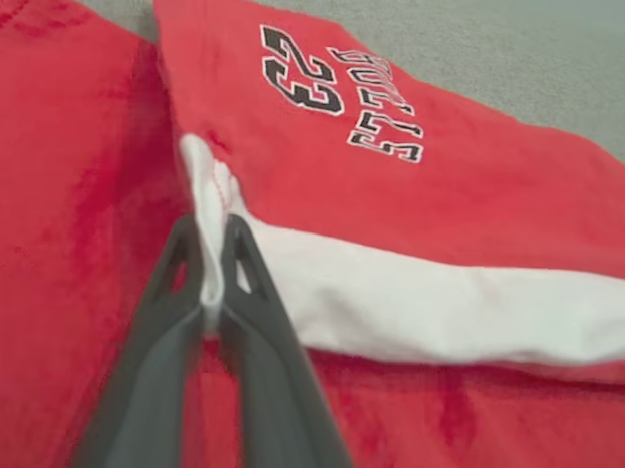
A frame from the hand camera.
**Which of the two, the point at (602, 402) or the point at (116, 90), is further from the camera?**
The point at (602, 402)

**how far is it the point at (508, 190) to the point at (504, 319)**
6.2 cm

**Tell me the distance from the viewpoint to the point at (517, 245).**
16.5 cm

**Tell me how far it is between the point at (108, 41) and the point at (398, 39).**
15.5 cm

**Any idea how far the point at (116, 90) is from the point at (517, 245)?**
13.3 cm

